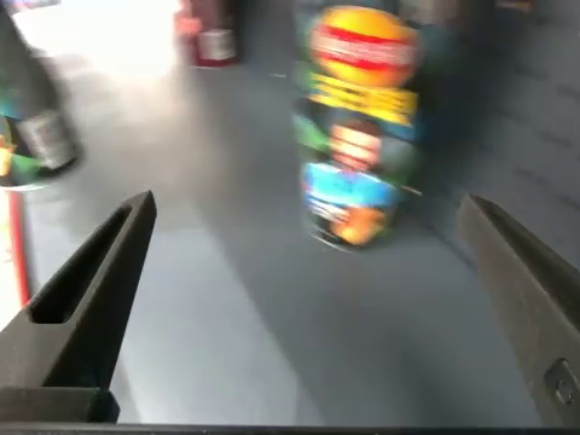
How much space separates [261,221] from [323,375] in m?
0.145

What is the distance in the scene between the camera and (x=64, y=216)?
356mm

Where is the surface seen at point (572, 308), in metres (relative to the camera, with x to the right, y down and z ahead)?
(0.057, 0.018, 0.080)

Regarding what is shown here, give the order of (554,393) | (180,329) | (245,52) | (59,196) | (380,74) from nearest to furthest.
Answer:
(554,393), (380,74), (180,329), (59,196), (245,52)

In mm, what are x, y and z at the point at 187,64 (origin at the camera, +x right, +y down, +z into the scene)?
(-140, -209, 534)

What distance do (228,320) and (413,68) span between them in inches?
8.14

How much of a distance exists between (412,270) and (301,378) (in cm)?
12.4

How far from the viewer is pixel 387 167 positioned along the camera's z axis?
0.247m

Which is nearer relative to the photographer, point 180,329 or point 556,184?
point 556,184

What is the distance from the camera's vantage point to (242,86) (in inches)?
19.64

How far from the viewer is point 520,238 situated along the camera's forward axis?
0.098 m

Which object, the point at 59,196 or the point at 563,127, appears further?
the point at 59,196

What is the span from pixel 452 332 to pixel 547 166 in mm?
128

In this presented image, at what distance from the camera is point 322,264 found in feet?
1.063

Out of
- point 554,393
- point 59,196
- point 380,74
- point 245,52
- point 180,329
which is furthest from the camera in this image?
point 245,52

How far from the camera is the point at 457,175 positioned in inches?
11.13

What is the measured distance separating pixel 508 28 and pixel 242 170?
258 mm

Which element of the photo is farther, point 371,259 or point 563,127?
point 371,259

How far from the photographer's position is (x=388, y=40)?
19.1cm

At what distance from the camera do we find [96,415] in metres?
0.062

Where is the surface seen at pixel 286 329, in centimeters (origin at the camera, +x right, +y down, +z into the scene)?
(-0.2, 8.1, 28.6)

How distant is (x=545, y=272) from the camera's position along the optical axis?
89mm

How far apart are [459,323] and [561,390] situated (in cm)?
22.0
